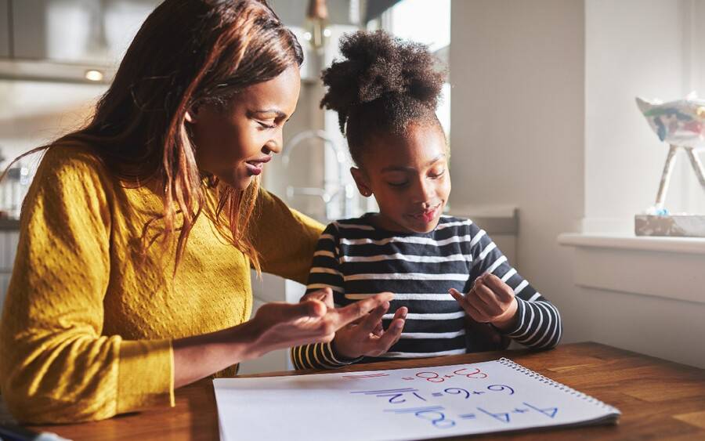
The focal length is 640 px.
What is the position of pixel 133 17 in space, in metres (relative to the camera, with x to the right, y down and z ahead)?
(-0.99, -0.92, 2.91)

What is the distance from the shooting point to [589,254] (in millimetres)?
1209

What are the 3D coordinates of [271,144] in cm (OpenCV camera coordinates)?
(-11, -10, 86)

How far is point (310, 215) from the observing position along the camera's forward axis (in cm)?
202

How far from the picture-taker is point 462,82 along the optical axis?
167cm

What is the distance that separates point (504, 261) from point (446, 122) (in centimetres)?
110

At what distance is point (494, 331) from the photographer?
1070 mm

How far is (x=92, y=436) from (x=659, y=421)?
560 millimetres

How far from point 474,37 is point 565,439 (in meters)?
1.23

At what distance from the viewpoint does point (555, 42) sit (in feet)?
4.40

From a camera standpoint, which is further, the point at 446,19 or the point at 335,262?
the point at 446,19

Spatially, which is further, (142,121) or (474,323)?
(474,323)

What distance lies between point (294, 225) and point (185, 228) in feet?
1.08

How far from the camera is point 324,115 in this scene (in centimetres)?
307

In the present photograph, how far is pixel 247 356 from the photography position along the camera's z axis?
68cm

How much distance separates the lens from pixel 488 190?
1568 mm

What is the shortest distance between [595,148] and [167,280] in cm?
86

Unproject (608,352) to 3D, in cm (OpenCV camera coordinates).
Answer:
(39, 20, 98)

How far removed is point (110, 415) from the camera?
0.65 m

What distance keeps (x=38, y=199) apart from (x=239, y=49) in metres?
0.29

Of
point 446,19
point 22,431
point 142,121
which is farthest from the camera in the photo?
point 446,19

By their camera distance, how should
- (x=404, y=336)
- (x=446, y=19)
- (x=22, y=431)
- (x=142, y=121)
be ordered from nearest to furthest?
(x=22, y=431) → (x=142, y=121) → (x=404, y=336) → (x=446, y=19)

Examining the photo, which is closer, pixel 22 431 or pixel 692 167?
pixel 22 431
